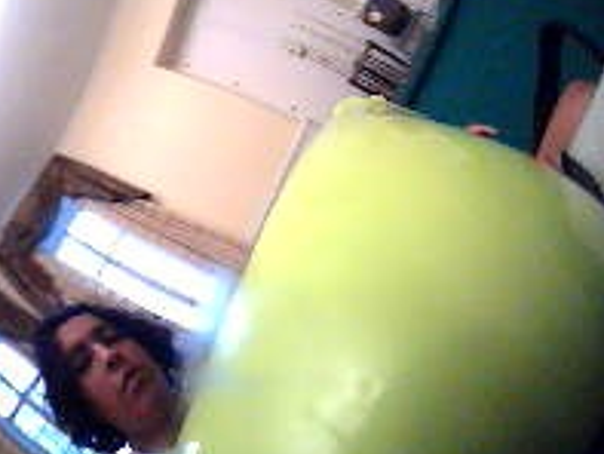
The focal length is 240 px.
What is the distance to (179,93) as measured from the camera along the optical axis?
203.3 centimetres

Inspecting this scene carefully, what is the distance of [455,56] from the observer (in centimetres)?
52.3

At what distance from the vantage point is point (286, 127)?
7.698ft

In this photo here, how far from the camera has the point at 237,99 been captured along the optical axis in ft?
7.085

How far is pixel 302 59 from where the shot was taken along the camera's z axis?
6.714 feet

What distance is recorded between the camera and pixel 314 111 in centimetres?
231.4
